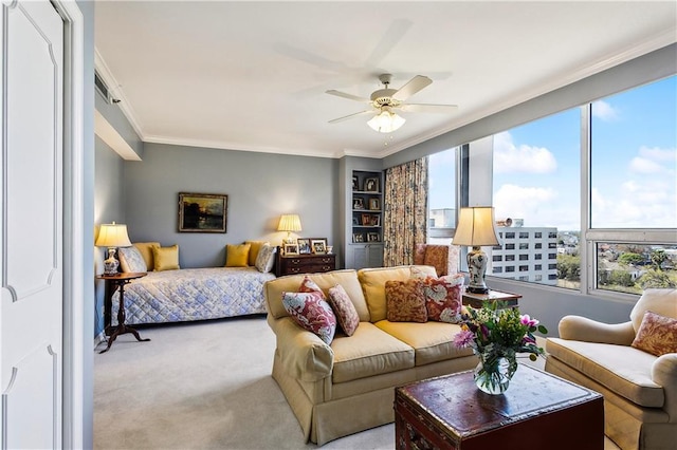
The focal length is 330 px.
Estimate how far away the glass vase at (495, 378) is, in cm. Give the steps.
Opposite edges: (473, 374), (514, 374)
Real size ≈ 19.1 cm
Size in pixels = 514 − 473 = 41 px
Distance = focal length × real size ÷ size in pixels = 330 × 19.1 ÷ 41 = 153.7 cm
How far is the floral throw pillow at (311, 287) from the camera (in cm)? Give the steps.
Opposite edges: (299, 289), (326, 297)
Real size ≈ 20.5 cm
Size in pixels = √((326 − 299)² + (297 − 289)²) = 28 px
Distance = focal length × real size ÷ size in pixels = 330 × 20.5 ÷ 28 = 241.6 cm
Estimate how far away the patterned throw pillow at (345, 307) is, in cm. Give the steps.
Opposite edges: (335, 285), (352, 334)
Real size ≈ 37.5 cm
Size in pixels = √((352 − 335)² + (334 − 285)²) = 52 px
Distance = focal length × real size ÷ size in pixels = 330 × 37.5 ÷ 52 = 238.0 cm
